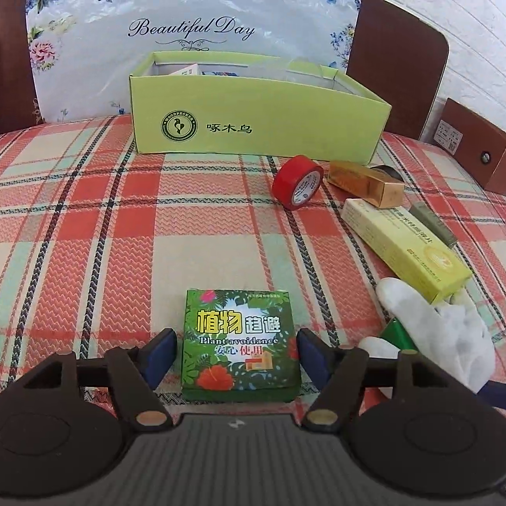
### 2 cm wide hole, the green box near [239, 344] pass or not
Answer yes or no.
No.

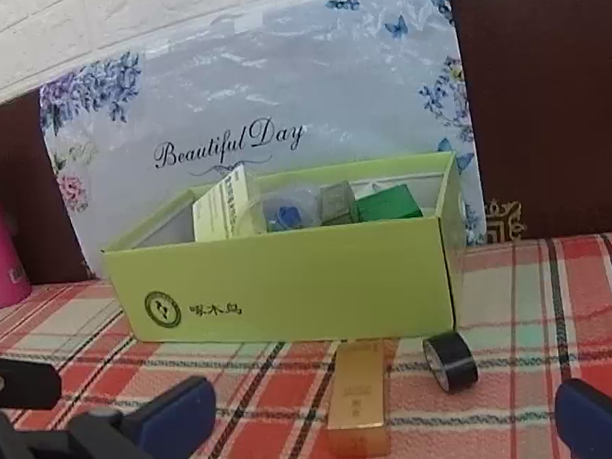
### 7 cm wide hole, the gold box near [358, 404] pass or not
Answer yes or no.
Yes.

